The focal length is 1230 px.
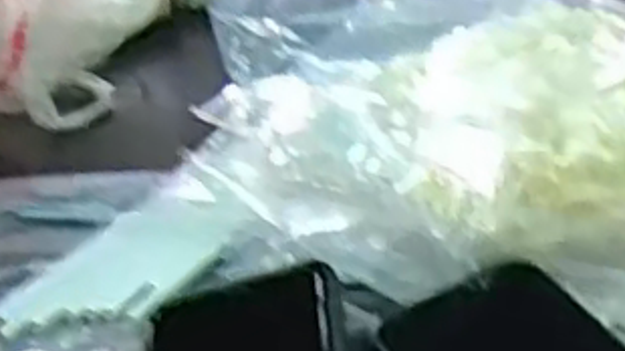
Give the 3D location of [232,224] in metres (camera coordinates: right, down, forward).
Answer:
(-0.037, 0.023, 0.577)

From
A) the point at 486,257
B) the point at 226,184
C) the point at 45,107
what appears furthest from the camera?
the point at 45,107

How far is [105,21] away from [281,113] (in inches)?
8.31

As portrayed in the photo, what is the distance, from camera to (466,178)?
0.512 meters

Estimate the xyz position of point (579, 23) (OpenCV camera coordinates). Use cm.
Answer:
(13.8, -7.9, 63.4)

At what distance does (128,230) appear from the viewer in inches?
23.04

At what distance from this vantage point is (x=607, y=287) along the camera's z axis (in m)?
0.505

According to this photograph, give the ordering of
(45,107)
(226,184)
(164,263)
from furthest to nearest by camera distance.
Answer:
(45,107) > (226,184) > (164,263)

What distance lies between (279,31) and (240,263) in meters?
0.162

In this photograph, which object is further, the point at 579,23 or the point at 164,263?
the point at 579,23

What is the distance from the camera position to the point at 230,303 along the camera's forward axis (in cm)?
46.4

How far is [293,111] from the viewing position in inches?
23.37

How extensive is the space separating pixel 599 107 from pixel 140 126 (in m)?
0.347

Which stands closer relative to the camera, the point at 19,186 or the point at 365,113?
the point at 365,113

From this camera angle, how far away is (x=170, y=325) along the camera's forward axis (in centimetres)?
46.2

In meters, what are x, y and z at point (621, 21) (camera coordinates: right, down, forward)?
(0.158, -0.079, 0.625)

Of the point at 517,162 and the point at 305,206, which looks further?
the point at 305,206

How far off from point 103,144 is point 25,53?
0.076 meters

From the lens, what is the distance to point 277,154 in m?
0.604

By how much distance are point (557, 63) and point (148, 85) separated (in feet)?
1.035

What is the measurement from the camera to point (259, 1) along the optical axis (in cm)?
67.1

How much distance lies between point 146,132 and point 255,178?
0.660 ft

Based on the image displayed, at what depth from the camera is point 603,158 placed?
1.701 feet
